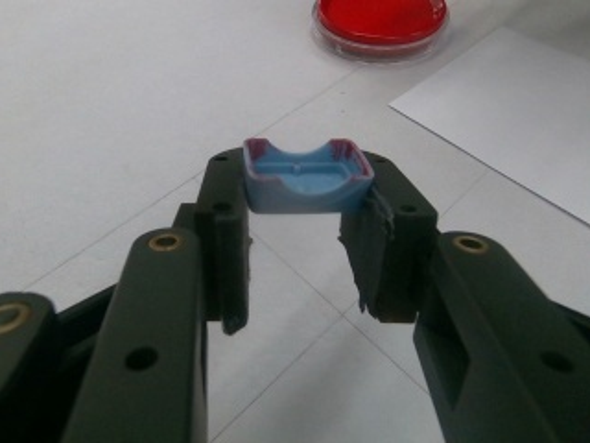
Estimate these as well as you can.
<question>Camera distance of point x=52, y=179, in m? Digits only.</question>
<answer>0.183</answer>
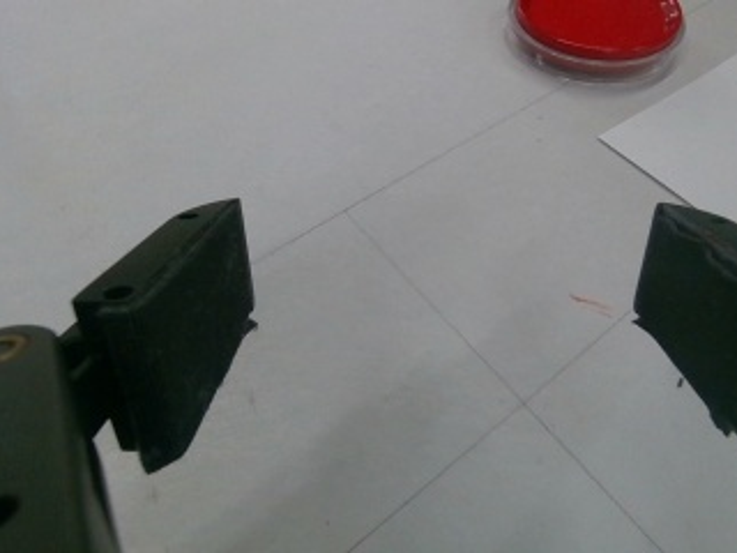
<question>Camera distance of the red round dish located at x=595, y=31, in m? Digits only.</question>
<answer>0.215</answer>
